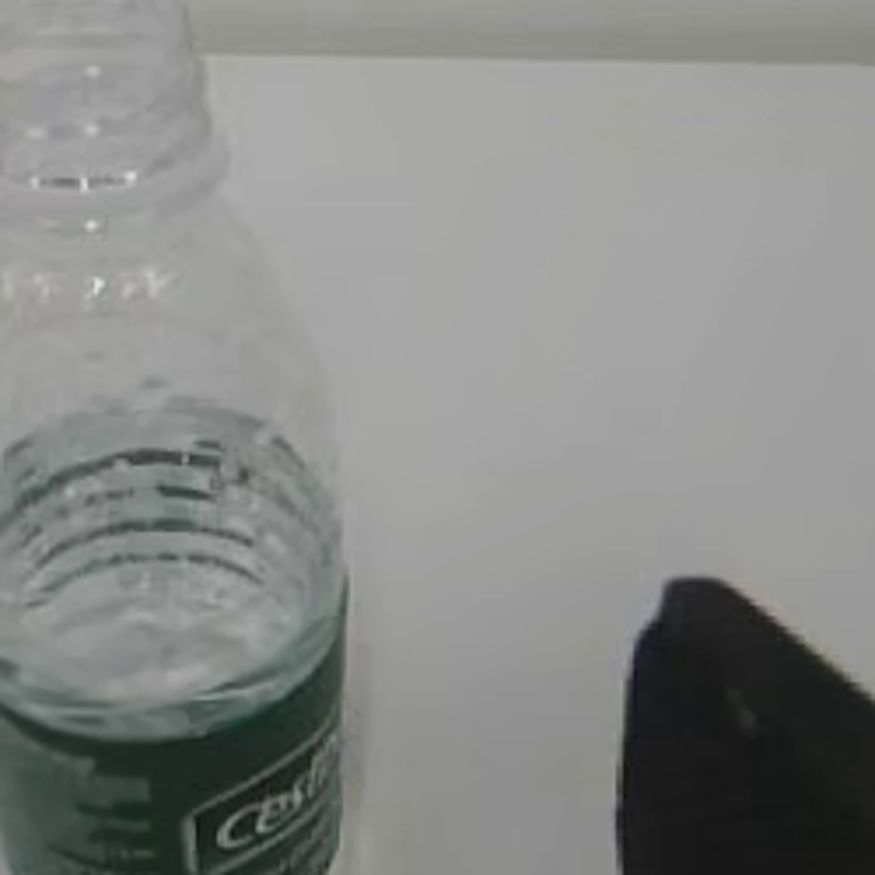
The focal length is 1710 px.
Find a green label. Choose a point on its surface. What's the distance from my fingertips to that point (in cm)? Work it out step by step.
Where the fingertips would meet: pixel (178, 644), depth ≈ 12.1 cm
Green label: pixel (176, 845), depth ≈ 26.0 cm
Ahead = object depth - fingertip depth = 26.0 - 12.1 = 13.9 cm
Right of the fingertips ≈ -0.2 cm
Down from the fingertips ≈ 5.9 cm
Total distance = √(ahead² + right² + down²) = √(13.9² + (-0.2)² + 5.9²) = 15.1 cm
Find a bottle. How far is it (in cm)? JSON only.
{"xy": [131, 449], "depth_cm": 23.8}
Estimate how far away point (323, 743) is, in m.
0.27
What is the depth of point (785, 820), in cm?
9.1
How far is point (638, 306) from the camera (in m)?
0.43
